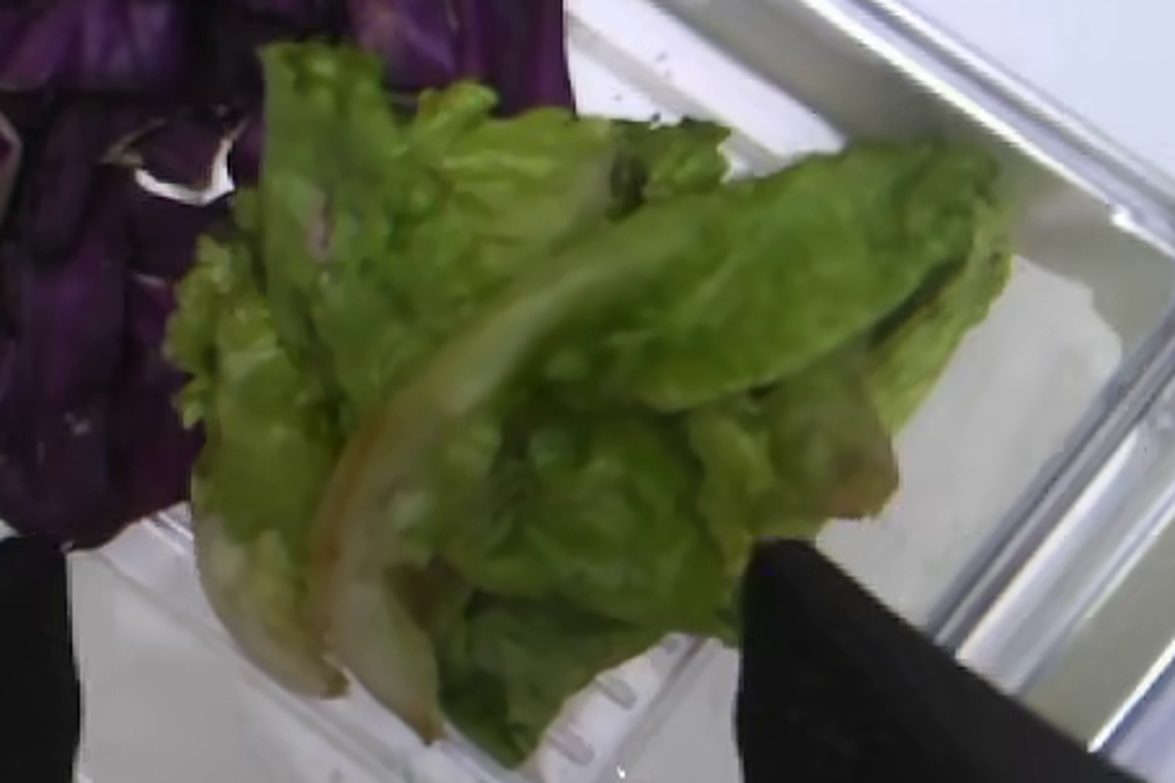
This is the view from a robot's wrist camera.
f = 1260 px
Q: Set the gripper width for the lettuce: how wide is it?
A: around 10.0 cm
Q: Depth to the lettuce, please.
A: around 16.6 cm
